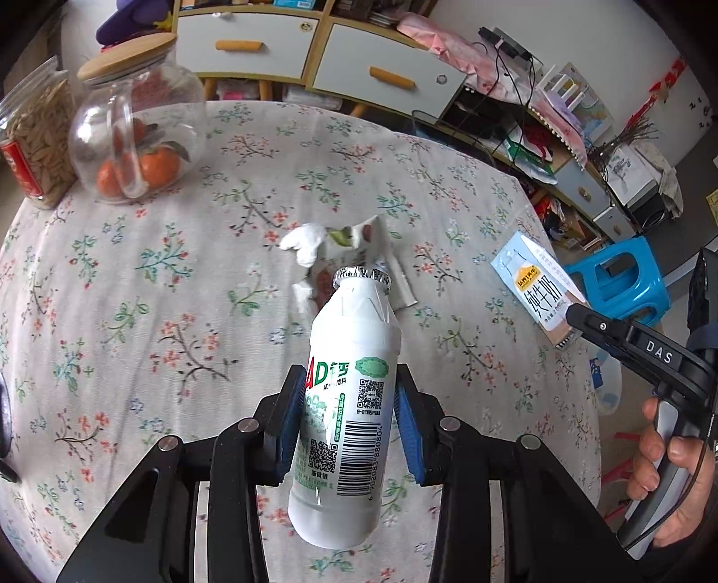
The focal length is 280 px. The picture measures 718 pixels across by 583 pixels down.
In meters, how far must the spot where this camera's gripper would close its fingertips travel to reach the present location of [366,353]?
0.043

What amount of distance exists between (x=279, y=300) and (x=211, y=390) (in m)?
0.076

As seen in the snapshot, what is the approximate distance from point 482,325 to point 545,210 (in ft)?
3.629

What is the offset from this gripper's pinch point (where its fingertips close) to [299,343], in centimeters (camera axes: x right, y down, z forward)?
(-3.3, -0.8, 4.6)

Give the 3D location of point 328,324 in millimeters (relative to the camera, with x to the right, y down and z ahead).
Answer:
(-8, 8, 101)

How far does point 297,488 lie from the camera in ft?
0.272

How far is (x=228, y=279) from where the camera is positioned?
0.582 ft

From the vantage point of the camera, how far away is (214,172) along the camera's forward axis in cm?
20.8

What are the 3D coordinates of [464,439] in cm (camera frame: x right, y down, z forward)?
(3.2, 3.8, 6.5)

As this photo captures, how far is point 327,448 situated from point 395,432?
10.6 cm

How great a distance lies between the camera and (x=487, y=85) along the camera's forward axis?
20.50 inches

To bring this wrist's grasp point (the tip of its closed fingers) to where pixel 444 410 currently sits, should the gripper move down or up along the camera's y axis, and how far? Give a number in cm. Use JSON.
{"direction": "down", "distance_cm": 4.9}

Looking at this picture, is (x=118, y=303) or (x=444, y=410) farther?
(x=444, y=410)

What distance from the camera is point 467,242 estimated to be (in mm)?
281

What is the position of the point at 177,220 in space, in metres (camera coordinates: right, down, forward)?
(-0.137, -0.065, 0.180)

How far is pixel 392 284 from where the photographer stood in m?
0.220

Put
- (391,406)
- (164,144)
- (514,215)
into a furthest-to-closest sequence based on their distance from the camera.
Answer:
(514,215)
(164,144)
(391,406)

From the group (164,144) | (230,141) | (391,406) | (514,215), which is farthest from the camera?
(514,215)

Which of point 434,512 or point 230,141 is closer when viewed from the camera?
point 434,512

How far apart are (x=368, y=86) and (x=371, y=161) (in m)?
0.508

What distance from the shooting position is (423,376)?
0.199 m

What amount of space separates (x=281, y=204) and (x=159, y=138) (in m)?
0.130

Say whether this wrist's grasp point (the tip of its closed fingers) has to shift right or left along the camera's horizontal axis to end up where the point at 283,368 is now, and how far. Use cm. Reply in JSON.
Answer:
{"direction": "left", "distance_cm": 4.2}

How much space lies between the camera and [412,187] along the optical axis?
0.287 metres

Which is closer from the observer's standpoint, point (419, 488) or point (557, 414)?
point (419, 488)

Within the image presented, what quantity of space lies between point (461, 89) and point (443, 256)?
66.3cm

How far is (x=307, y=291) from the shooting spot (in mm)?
168
